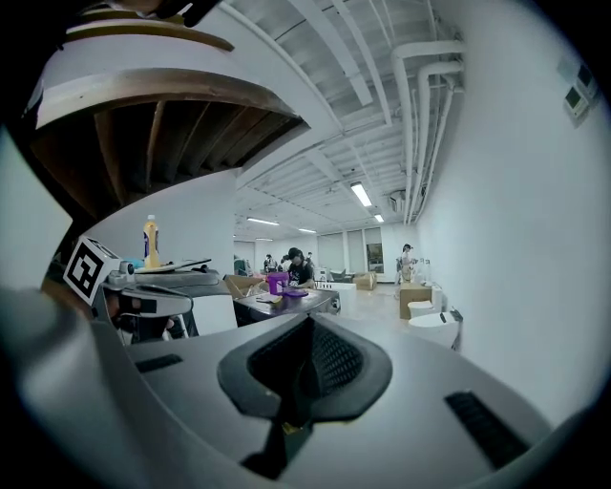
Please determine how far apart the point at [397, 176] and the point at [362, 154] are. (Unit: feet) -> Close to 3.8 ft.
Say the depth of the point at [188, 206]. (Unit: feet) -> The depth is 4.6 ft.
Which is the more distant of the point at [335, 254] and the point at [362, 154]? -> The point at [335, 254], it's more distant.
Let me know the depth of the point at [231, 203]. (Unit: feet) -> I'd say 6.4 ft.
